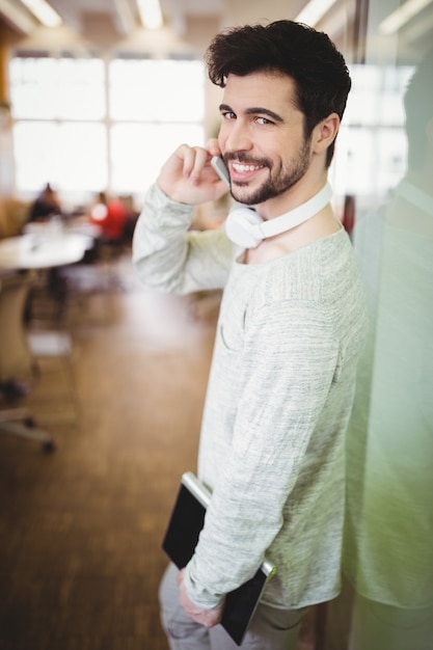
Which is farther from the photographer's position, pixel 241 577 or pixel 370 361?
pixel 370 361

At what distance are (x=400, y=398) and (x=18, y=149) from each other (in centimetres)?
1067

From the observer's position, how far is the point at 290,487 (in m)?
0.92

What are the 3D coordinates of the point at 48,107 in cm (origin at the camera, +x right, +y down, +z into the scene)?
(-299, -387, 1035)

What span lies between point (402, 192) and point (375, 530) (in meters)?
0.67

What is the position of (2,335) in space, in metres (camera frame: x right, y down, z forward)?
(-0.97, 0.05, 2.65)

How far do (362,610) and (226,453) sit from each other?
49 cm

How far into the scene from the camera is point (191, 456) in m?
3.04

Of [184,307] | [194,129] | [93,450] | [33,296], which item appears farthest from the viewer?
[194,129]

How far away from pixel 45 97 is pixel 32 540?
9622 mm

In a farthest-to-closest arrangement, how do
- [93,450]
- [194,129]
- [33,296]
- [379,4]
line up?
1. [194,129]
2. [33,296]
3. [93,450]
4. [379,4]

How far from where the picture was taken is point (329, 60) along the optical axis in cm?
90

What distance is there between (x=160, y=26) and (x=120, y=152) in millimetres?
2213

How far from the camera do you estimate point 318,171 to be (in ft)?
3.25

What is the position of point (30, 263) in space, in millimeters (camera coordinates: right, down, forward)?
(-1098, -365, 3434)

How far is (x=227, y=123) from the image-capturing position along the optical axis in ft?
3.29

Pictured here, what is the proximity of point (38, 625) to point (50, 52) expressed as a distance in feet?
33.3

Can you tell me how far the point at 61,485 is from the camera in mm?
2740

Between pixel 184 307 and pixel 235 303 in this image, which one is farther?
pixel 184 307

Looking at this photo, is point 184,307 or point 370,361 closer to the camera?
point 370,361

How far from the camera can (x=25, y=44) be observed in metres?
9.94

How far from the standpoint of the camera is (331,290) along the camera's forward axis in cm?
91

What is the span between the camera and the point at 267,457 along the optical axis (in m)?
0.90
